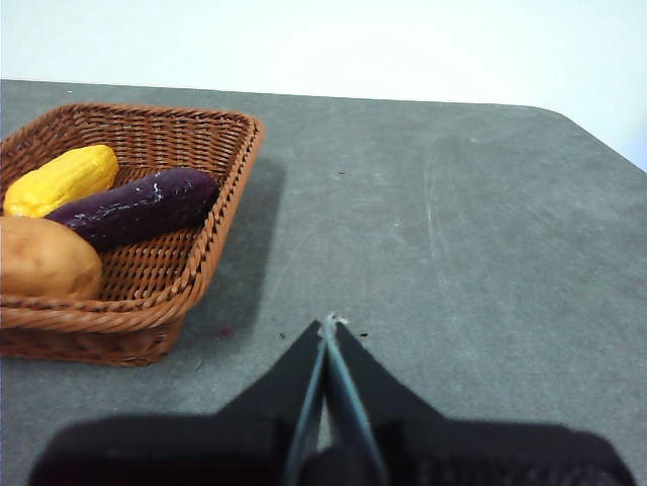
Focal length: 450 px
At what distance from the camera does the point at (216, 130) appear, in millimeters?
Somewhere near 430mm.

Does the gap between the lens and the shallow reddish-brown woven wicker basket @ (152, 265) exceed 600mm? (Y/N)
N

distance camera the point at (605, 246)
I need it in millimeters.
Looks like 407mm.

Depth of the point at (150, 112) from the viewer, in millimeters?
The point at (150, 112) sits about 423mm away.

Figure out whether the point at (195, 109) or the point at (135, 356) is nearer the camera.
The point at (135, 356) is nearer the lens.

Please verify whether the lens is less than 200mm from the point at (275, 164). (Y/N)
N

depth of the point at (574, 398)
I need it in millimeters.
Looks like 266mm.

